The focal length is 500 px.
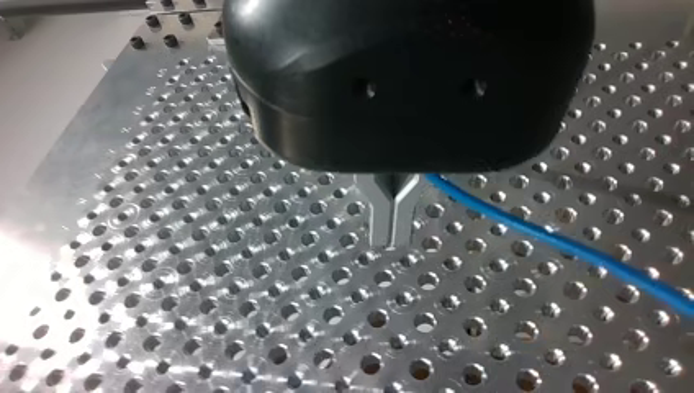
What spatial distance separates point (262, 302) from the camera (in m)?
0.231

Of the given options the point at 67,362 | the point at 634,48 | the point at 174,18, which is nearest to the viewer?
the point at 67,362

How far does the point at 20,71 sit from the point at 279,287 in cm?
40.7

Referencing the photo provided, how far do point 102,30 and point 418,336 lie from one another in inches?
18.40

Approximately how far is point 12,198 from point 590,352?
0.324 metres

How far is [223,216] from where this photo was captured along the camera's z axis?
26.8 centimetres

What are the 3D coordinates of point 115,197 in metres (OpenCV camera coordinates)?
(-0.138, -0.009, 0.289)

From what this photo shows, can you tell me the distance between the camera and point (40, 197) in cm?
29.9

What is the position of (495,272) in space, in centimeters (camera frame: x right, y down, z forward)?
(6.3, 2.7, 22.1)

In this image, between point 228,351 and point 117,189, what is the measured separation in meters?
0.135

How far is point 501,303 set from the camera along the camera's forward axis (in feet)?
0.698

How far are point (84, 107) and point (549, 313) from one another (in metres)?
0.326

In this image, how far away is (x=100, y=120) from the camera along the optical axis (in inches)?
13.27

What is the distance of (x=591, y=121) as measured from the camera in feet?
0.874

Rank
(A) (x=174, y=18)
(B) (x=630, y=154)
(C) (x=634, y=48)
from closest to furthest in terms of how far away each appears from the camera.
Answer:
(B) (x=630, y=154)
(C) (x=634, y=48)
(A) (x=174, y=18)

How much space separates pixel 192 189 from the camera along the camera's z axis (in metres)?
0.283

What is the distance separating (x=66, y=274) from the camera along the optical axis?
259 millimetres

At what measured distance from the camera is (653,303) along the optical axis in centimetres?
20.1

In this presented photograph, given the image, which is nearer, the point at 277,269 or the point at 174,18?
the point at 277,269

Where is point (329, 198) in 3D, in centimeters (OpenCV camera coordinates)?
(-1.2, -0.7, 26.3)

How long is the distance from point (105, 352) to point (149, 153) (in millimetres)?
130

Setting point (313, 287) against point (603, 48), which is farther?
point (603, 48)
